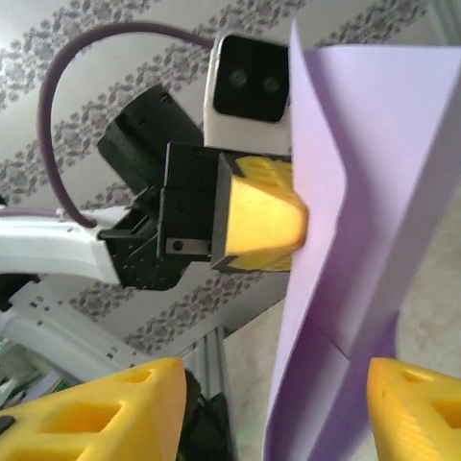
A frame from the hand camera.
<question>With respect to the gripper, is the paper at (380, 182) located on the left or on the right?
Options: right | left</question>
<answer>right</answer>
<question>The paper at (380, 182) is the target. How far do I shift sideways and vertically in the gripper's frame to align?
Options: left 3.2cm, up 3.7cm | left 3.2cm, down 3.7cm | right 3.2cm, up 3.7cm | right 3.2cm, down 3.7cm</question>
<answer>right 3.2cm, up 3.7cm</answer>
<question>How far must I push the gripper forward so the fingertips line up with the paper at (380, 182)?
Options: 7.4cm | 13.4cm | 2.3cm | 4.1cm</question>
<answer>4.1cm</answer>
